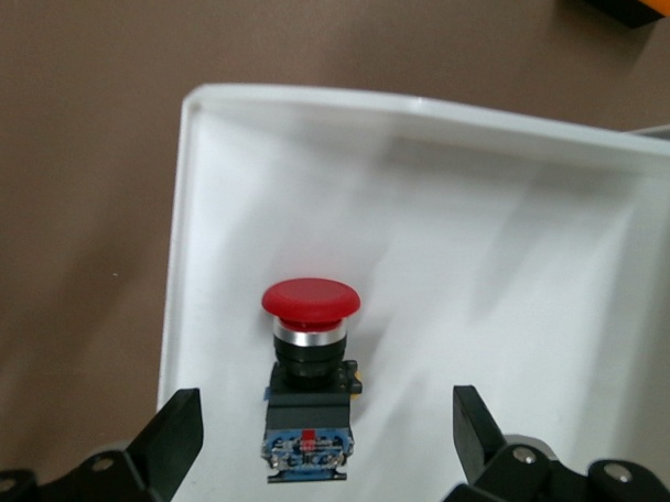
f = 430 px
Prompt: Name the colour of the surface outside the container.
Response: Brown.

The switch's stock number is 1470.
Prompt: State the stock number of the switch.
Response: 1470.

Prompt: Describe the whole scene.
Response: A push-button switch with a red mushroom-shaped cap lies in a white tray on a brown surface. Two black gripper fingers reach in from the bottom corners. Part of a black and orange object shows at the top right corner.

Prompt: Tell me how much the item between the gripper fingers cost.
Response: The photo doesn't show its price, so I can't tell.

